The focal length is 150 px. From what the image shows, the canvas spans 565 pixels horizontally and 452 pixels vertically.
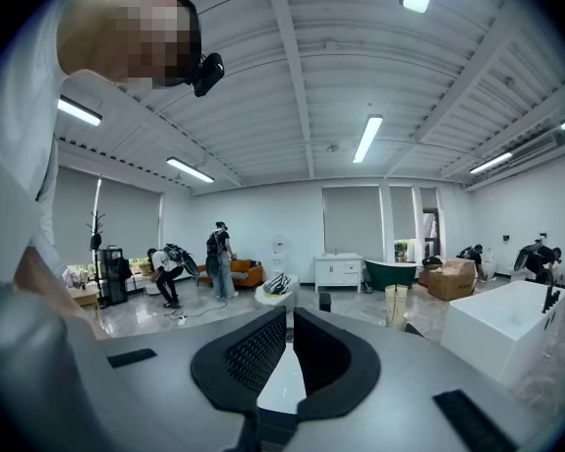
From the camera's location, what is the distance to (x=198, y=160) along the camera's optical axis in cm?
263.9

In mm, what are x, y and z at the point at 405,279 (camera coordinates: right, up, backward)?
(2608, -1121, -2460)

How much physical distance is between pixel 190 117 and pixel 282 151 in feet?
5.512

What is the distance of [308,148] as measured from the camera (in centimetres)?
235.6

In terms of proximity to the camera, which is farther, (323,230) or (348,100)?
(323,230)

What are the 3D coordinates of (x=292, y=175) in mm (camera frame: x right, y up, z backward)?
(236, 1262, -3600)

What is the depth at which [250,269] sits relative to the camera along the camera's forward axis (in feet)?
10.721

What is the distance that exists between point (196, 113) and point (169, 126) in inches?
19.64

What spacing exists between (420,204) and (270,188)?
13.430 feet

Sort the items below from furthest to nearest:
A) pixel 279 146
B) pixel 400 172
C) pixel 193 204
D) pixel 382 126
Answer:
pixel 193 204
pixel 400 172
pixel 279 146
pixel 382 126

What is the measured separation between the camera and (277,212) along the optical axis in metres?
3.787

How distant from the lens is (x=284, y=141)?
243.3 cm

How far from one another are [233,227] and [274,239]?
4.101ft

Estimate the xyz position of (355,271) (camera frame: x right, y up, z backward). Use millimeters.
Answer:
(1523, -955, -2821)

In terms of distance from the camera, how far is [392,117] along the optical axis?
159.3 cm

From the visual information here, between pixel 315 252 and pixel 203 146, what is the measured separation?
325.2cm

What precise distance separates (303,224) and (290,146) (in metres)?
1.814

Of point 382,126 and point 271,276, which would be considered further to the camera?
point 271,276

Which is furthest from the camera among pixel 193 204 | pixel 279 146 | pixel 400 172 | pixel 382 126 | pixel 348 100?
pixel 193 204

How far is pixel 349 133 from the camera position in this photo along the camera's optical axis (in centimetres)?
211.9

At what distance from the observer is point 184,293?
2.827 meters

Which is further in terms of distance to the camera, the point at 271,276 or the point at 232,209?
the point at 232,209

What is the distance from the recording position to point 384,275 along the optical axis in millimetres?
2557
